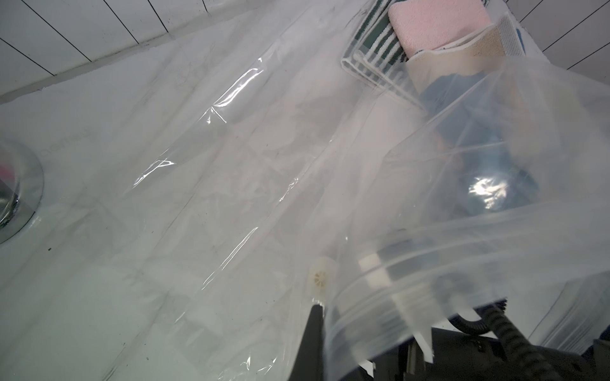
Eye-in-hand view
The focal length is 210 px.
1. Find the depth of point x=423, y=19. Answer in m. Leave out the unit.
0.367
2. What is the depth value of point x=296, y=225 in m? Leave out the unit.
0.317
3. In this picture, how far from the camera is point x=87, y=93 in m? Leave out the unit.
0.314
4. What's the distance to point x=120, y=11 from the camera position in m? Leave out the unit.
0.311
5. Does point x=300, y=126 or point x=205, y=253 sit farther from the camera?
point x=300, y=126
